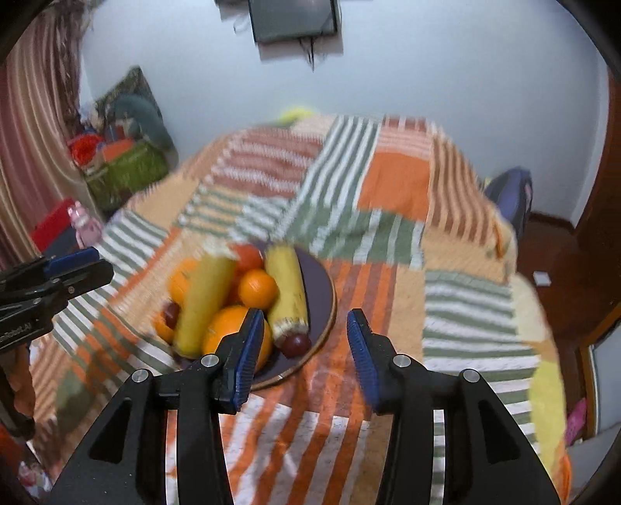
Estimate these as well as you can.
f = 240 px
**What's the front-to-back distance from point 219,216 to point 134,130, relative to the camera (inches)? Answer in a sentence.**
Point 134,130 is more remote from the camera than point 219,216 by 26.3 inches.

**Report the point-to-point distance between point 219,216 and the dark round plate at 324,306. I need it in inches. Answer in a sentence.**
Measured in 3D, the distance from point 219,216 to the dark round plate at 324,306 is 10.1 inches.

**Say the depth of the dark round plate at 324,306. I need it in inches. Answer in a sentence.**
The dark round plate at 324,306 lies at roughly 8.9 inches from the camera.

**Would you say point 213,128 sits under 20 inches away from the camera? (yes/no)**
no

**How big is the depth gap between point 243,110 and point 387,326 (inches)? Answer in a sentence.**
The offset in depth of point 243,110 relative to point 387,326 is 35.7 inches.

**What's the camera depth reading for point 178,87 (inches)? Answer in a sentence.**
Relative to the camera, point 178,87 sits at a depth of 40.2 inches.

